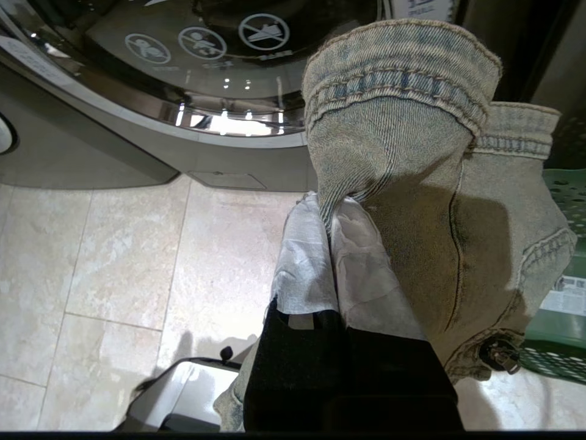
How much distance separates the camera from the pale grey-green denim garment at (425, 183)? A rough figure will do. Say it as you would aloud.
fifteen centimetres
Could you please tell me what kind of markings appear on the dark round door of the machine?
Pale warning symbols in circles
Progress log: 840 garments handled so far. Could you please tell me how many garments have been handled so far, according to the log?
840 garments
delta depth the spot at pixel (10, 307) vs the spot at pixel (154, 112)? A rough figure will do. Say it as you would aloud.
fifty-eight centimetres
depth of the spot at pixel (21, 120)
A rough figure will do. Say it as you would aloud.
seventy-three centimetres
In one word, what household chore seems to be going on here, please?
Laundry
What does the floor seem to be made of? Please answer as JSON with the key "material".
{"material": "tile"}
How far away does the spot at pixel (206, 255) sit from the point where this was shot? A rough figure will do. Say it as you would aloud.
one hundred one centimetres
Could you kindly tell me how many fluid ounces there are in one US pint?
There are 16 US fluid ounces in one US pint.
